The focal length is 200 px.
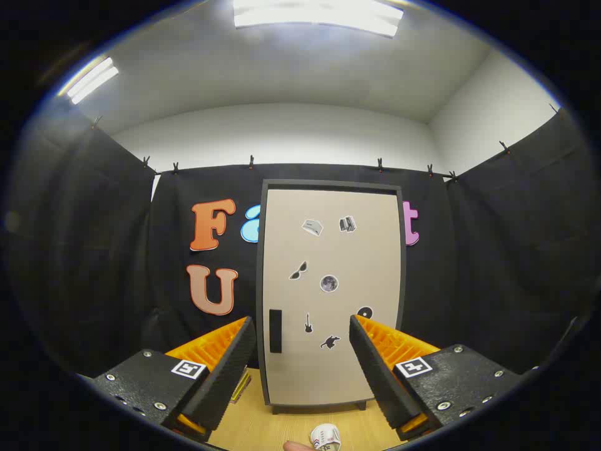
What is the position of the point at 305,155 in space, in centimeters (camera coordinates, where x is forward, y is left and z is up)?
(155.1, -3.5, 64.6)

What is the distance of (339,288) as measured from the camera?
0.445 m

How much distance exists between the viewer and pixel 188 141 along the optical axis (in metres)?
1.574

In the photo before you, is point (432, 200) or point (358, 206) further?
point (432, 200)

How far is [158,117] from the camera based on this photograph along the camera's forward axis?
1.629 metres

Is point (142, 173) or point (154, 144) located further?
point (154, 144)

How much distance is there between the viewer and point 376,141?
1643 millimetres

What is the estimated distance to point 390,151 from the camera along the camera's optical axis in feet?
5.304

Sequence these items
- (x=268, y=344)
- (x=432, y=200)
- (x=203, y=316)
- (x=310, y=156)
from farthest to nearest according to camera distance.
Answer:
(x=310, y=156), (x=432, y=200), (x=203, y=316), (x=268, y=344)

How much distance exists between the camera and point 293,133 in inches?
63.84

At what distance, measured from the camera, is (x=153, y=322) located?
0.767 meters

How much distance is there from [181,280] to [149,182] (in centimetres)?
72.3

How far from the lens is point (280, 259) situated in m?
0.459

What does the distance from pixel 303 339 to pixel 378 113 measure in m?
2.334

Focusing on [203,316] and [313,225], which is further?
[203,316]

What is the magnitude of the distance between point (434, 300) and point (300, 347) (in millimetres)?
920

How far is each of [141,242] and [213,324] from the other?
25.39 inches

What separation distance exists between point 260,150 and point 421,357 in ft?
5.657

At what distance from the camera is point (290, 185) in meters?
0.513

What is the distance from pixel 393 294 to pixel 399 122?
84.18 inches

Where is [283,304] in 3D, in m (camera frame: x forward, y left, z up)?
(0.429, 0.040, -0.204)

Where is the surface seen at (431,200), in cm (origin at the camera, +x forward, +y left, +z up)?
(108.4, -81.4, 19.1)

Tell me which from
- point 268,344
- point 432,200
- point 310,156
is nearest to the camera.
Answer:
point 268,344
